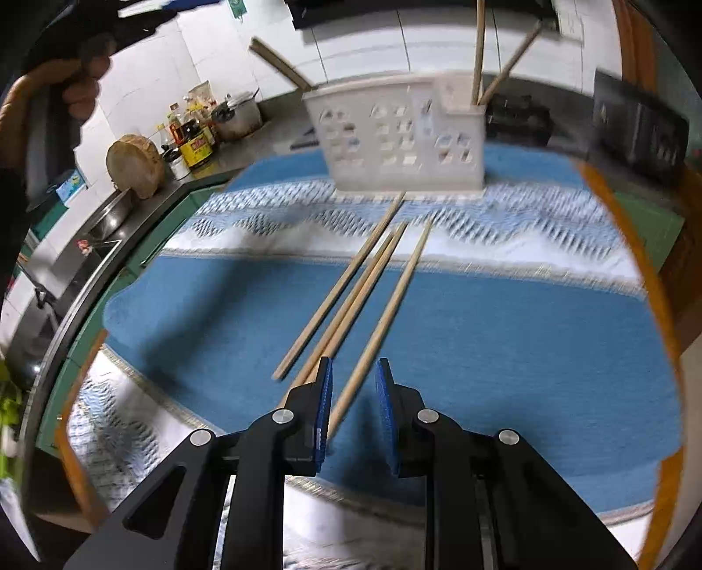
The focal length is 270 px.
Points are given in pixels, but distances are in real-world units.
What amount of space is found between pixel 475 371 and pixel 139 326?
1.240 feet

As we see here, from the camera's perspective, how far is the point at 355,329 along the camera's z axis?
8.02 inches

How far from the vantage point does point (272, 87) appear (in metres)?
0.863

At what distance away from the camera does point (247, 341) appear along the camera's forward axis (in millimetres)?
221

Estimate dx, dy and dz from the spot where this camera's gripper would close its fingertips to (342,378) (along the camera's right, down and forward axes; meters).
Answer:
(-0.006, 0.019, 0.052)

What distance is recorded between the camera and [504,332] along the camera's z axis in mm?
170

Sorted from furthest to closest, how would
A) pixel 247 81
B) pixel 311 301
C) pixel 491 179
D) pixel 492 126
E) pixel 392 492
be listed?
1. pixel 247 81
2. pixel 492 126
3. pixel 491 179
4. pixel 311 301
5. pixel 392 492

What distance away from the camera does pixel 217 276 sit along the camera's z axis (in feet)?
0.958

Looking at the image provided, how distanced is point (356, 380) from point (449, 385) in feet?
0.201

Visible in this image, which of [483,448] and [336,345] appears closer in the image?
[483,448]

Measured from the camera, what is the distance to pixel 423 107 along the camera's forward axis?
0.207 metres

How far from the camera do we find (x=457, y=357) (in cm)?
16.9

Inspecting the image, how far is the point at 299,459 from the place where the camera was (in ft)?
0.211

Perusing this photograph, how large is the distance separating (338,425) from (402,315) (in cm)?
9.2

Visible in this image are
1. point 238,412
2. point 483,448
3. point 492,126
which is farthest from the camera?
point 492,126

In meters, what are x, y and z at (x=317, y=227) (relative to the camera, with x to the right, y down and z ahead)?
(-0.036, -0.080, 0.299)

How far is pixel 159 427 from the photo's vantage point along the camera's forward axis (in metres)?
0.184

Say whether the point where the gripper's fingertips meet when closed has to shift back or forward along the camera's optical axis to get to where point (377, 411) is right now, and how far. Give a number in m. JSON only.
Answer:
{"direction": "forward", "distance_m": 0.032}

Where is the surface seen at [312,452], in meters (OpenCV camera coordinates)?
(-0.011, 0.043, 0.066)

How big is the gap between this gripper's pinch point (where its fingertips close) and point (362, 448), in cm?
6.0

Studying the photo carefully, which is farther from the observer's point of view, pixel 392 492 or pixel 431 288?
pixel 431 288

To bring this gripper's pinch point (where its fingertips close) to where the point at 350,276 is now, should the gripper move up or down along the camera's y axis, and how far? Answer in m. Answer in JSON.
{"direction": "up", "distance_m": 0.056}

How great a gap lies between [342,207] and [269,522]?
317 mm

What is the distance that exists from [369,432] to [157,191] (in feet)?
3.756

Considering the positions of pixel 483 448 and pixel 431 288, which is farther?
pixel 431 288

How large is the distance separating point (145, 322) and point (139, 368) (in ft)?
0.231

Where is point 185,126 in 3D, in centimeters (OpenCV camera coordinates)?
(-61.4, -64.2, 71.9)
